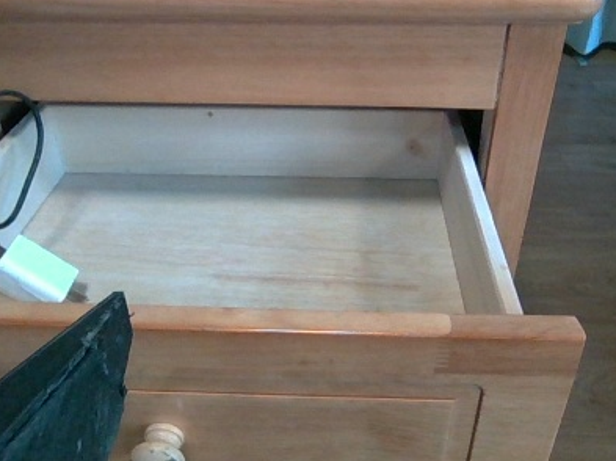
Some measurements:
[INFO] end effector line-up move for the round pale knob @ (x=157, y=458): Left by 8.3 cm, down by 18.2 cm
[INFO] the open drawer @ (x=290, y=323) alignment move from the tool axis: Left by 2.2 cm, down by 11.8 cm
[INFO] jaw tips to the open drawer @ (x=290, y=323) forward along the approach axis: 11.8 cm
